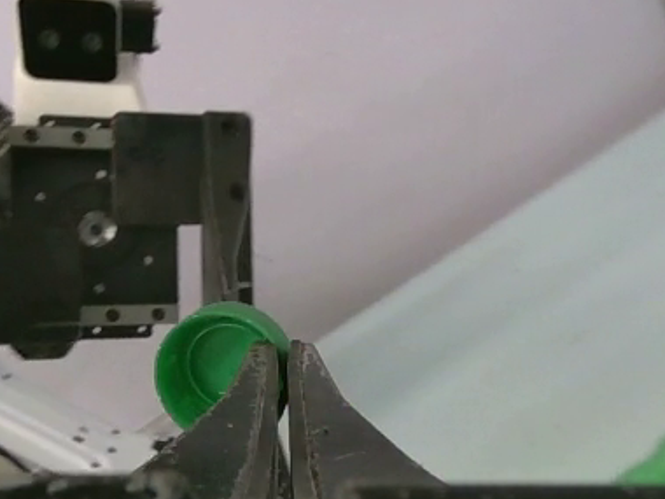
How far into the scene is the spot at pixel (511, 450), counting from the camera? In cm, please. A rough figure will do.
60 cm
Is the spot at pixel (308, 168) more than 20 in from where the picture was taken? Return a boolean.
True
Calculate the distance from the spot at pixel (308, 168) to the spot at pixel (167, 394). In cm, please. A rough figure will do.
70 cm
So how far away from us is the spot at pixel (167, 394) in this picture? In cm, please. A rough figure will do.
15 cm
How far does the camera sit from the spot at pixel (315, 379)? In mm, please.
116 mm
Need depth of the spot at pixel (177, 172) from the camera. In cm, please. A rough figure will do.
31 cm
